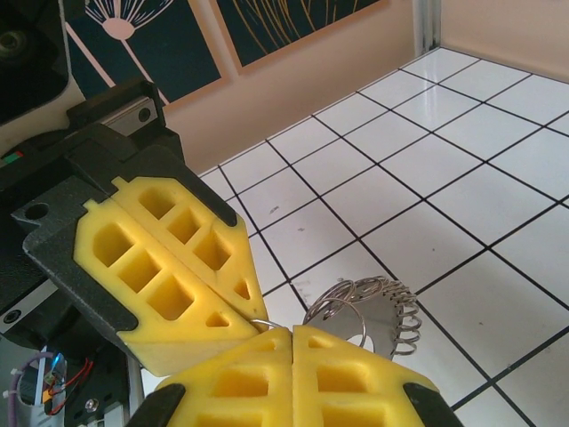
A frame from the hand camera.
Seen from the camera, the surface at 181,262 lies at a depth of 10.4 centimetres.
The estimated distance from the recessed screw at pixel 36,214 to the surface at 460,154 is 50.1 centimetres.
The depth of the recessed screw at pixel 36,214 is 10.2 centimetres.
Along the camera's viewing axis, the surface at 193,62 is 60.0 centimetres out.
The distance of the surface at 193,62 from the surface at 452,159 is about 44.7 centimetres.
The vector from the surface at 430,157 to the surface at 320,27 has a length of 34.6 centimetres.
